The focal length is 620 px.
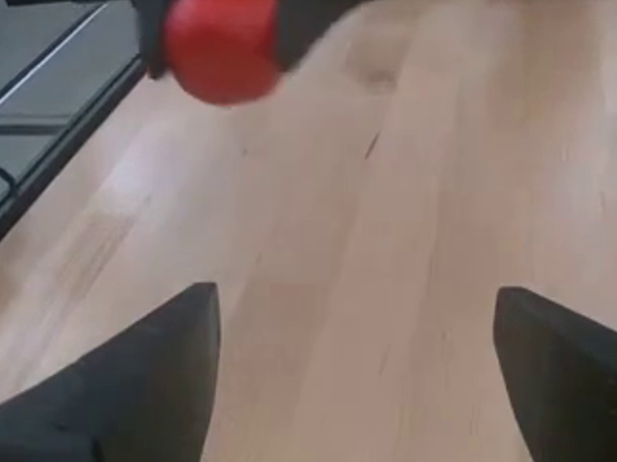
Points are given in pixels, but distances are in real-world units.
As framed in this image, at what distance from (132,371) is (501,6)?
21.35 inches

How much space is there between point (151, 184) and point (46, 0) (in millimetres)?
472

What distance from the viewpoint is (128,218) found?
0.40 metres

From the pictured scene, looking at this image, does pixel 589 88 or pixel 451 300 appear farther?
pixel 589 88

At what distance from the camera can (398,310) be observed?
31.0 centimetres

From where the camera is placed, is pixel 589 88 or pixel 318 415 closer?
pixel 318 415

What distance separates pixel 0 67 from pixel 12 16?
0.67 meters

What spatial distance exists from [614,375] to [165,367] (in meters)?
0.05

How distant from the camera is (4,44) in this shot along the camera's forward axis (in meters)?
3.02

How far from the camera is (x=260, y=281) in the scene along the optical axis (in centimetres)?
34.1

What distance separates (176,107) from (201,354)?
440 millimetres

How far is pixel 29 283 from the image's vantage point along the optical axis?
37.4 centimetres

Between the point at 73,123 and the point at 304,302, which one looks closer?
the point at 304,302

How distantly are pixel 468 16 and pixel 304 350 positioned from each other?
1.196 feet

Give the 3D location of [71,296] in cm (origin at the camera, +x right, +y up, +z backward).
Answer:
(-13.8, -3.8, -35.8)

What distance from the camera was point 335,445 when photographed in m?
0.26

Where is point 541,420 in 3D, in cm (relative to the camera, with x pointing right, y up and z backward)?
(3.4, -2.8, -9.2)

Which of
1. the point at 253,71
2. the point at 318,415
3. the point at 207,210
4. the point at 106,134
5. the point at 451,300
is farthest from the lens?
the point at 106,134

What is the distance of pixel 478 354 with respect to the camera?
0.928 ft

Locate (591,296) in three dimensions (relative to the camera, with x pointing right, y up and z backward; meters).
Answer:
(0.133, -0.031, -0.295)

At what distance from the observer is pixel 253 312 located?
0.33 meters

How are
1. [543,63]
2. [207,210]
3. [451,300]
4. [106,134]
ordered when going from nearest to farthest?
1. [451,300]
2. [207,210]
3. [543,63]
4. [106,134]

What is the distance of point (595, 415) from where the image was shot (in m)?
0.08
